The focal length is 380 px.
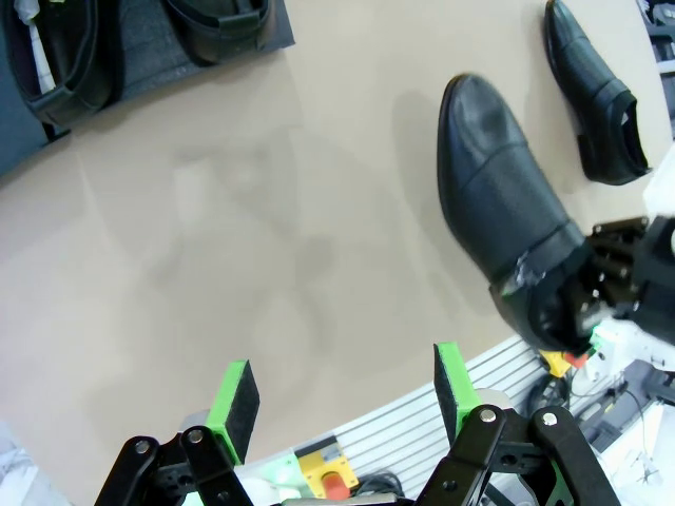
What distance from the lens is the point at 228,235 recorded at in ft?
1.15

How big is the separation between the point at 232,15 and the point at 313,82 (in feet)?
0.57

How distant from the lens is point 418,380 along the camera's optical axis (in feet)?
1.45

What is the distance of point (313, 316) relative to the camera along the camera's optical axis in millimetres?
389

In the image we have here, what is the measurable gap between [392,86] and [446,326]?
277 millimetres

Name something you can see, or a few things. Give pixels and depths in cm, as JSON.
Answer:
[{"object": "stand", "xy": [136, 52], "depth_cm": 23.6}]

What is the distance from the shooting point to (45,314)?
0.31 m

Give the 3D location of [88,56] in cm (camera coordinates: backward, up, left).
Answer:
(-17.0, 12.1, 15.1)

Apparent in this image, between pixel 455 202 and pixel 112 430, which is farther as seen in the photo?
pixel 112 430

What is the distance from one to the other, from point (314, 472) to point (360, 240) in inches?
14.58

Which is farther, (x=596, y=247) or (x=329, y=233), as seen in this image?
(x=329, y=233)

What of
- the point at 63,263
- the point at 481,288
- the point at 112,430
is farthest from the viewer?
the point at 481,288

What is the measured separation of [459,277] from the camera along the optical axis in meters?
0.43

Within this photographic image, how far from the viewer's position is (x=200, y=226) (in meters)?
0.34

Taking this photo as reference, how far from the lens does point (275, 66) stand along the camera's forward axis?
0.33 metres

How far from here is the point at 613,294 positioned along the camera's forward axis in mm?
233

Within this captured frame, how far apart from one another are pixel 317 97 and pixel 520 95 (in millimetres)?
260

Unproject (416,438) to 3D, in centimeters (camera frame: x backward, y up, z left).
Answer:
(-62.8, -32.0, -13.4)
